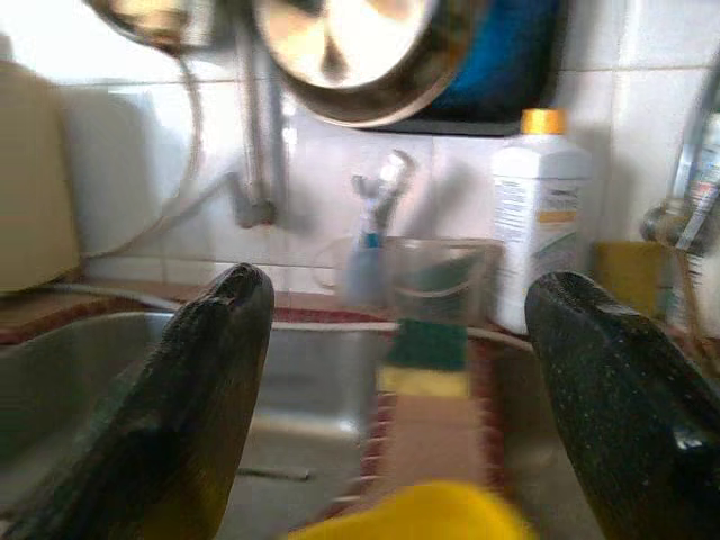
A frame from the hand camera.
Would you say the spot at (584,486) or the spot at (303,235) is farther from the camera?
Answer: spot at (303,235)
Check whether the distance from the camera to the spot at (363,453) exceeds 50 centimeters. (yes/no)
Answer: no
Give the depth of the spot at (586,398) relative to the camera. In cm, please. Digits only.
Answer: 7.6
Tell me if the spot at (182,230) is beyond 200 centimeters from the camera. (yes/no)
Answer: no
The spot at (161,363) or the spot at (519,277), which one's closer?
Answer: spot at (161,363)
